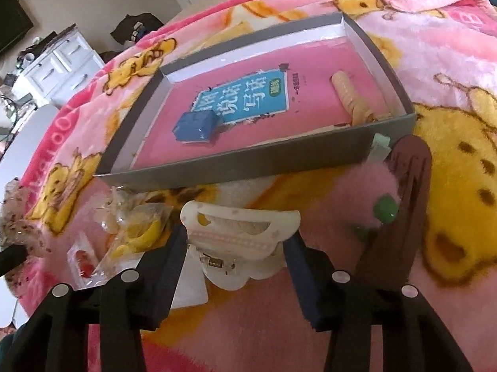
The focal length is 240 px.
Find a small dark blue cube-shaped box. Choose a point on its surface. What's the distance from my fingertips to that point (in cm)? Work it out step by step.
Where the fingertips would meet: at (237, 236), depth ≈ 12.9 cm
Small dark blue cube-shaped box: at (195, 125), depth ≈ 23.2 cm
Forward = object depth - fingertip depth = 23.2 - 12.9 = 10.3 cm
Right of the fingertips ≈ -3.9 cm
Down from the fingertips ≈ -7.9 cm
Total distance = sqrt(forward^2 + right^2 + down^2) = sqrt(10.3^2 + (-3.9)^2 + (-7.9)^2) = 13.6 cm
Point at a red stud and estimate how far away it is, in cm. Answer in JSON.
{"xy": [83, 260], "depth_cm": 19.1}
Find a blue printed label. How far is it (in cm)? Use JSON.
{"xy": [245, 99], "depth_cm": 26.3}
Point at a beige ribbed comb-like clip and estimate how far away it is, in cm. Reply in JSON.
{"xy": [350, 97], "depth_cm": 18.4}
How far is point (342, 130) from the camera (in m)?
0.141
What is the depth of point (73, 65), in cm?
118.5
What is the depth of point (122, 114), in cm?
40.4
